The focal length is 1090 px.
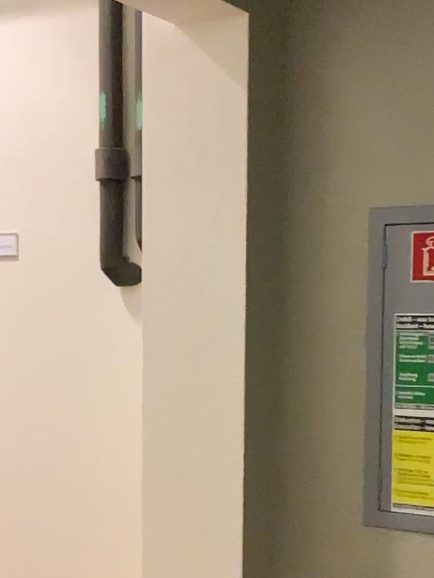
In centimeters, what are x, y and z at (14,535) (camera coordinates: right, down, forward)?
(-76, 92, 404)

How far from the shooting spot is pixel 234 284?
328 cm

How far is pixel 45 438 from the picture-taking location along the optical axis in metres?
3.94

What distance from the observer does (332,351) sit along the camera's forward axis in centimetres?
331

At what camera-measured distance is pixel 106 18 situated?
3.48 metres

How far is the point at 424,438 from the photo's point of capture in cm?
314

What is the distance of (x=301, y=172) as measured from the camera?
3.40m

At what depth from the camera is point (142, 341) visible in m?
3.48

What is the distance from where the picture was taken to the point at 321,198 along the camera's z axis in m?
3.35

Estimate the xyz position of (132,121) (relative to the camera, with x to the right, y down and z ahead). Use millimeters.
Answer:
(-266, -527, 3512)

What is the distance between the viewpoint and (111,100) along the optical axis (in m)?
3.51
